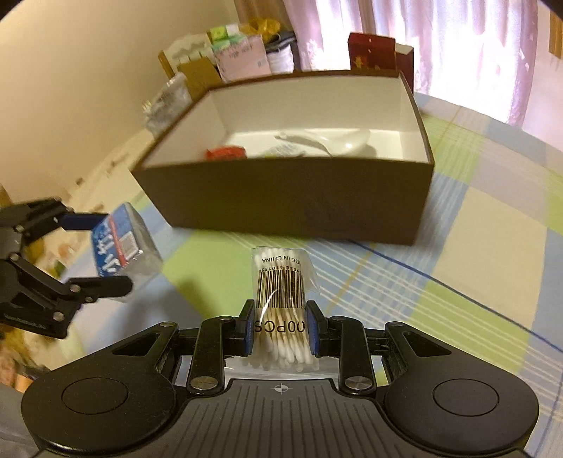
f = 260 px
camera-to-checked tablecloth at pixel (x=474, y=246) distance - 253 millimeters.
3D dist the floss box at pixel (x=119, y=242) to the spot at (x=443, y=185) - 395 millimeters.
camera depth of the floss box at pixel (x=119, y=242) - 192 millimeters.
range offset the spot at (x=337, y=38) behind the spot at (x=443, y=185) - 838 millimeters.
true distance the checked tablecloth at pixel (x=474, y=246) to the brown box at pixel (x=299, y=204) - 218 millimeters.
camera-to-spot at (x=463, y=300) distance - 223 millimeters.
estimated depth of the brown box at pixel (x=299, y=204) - 267 millimeters.
